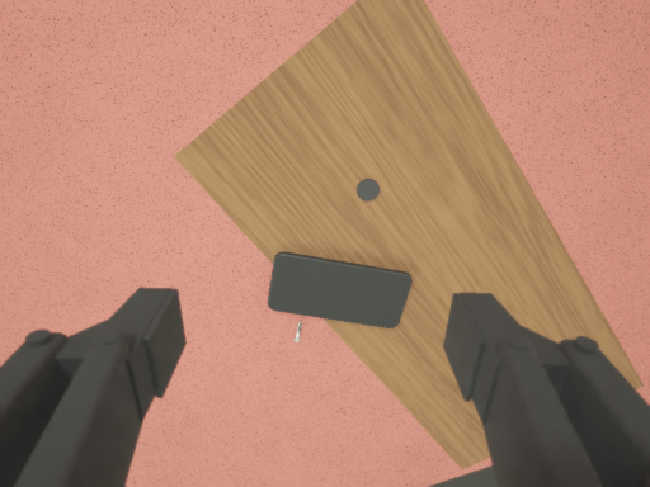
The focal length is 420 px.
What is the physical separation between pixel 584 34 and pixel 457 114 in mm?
113

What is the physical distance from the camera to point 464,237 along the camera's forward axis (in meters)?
0.417

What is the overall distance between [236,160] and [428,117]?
0.573ft

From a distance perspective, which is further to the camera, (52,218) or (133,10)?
(52,218)

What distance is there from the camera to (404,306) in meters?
0.443

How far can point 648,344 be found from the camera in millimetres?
475

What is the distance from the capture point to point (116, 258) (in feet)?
1.397

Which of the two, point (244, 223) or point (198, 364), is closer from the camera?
point (244, 223)

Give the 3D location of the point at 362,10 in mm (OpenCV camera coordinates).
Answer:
(30, -184, 332)

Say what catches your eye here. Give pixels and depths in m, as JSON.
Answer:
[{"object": "phone", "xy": [338, 289], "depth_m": 0.433}, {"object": "coin", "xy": [368, 189], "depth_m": 0.393}]

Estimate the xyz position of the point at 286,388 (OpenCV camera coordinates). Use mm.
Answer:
(-46, 173, 502)

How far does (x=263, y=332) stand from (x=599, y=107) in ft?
1.277

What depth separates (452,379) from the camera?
0.496 metres

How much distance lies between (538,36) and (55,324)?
547 mm

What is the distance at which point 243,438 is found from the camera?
1.763 feet

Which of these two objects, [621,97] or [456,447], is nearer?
[621,97]

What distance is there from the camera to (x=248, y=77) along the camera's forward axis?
1.159 ft

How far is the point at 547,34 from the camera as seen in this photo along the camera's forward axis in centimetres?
34.0
